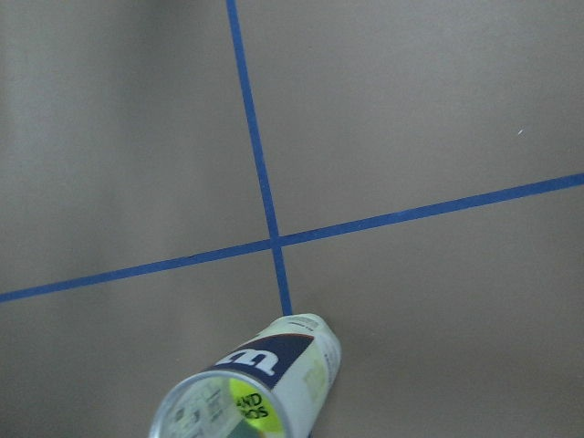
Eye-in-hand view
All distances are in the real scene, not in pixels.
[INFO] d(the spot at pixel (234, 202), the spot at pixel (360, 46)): 8 inches
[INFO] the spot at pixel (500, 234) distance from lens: 15 inches
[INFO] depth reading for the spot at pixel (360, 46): 16 inches
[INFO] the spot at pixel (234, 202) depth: 17 inches
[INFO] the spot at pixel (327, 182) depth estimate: 16 inches
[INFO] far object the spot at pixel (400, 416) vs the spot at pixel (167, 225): the spot at pixel (167, 225)
